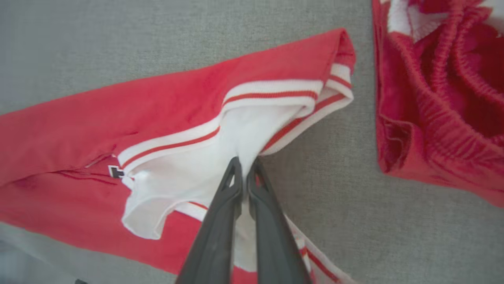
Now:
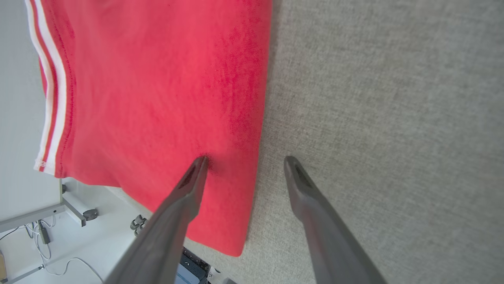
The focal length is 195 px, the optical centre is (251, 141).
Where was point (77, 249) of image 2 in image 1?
out of view
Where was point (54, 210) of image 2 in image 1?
out of view
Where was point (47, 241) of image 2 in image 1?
out of view
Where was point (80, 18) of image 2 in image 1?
out of view
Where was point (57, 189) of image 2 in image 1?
out of view
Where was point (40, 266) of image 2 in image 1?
out of view
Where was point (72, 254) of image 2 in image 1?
out of view
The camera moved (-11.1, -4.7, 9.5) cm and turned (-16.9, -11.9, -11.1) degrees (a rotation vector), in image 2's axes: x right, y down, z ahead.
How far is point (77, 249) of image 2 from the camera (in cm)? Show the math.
In image 1: out of view, so can't triangulate
Depth by eye ≈ 100.1 cm
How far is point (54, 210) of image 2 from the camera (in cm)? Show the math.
In image 1: out of view, so can't triangulate
Depth by eye ≈ 85.2 cm
